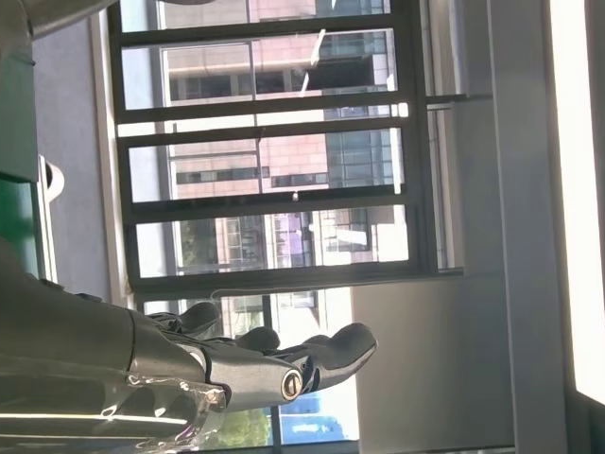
Question: Find the depth of point (393, 245). No need to be exact. Write numbers in words.
Answer: two hundred thirteen centimetres

Question: From where this photo was taken, how far away is point (132, 130)? No need to be exact. Write numbers in words.
Answer: two hundred ten centimetres

Question: From the camera, how far is point (318, 422)? No need to be exact. Write numbers in words.
Answer: two hundred thirteen centimetres

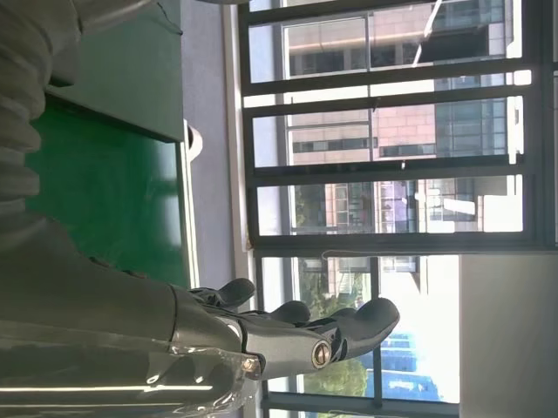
Question: Find the depth of point (534, 326). No need to be exact. Write numbers in words.
Answer: one hundred seventy-three centimetres

Question: From where this photo was taken, how far away is point (432, 260)? No need to be exact. Write numbers in words.
Answer: one hundred ninety-six centimetres

Question: From the camera, how far is point (497, 152)? No need to be exact. Write numbers in words.
Answer: one hundred eighty-five centimetres

